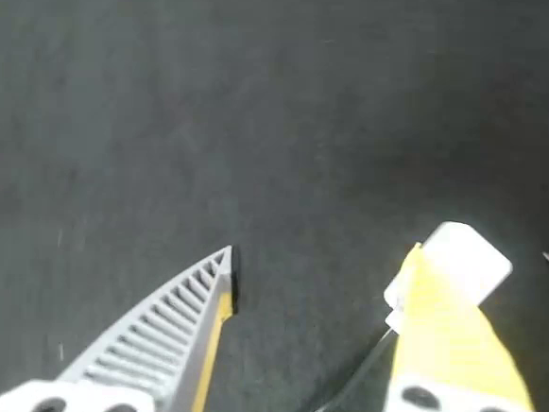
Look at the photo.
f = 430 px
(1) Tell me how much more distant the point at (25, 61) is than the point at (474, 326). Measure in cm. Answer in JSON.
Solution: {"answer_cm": 12.8}
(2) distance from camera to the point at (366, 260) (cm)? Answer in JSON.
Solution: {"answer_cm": 20.9}
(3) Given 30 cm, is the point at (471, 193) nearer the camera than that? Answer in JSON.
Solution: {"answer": true}
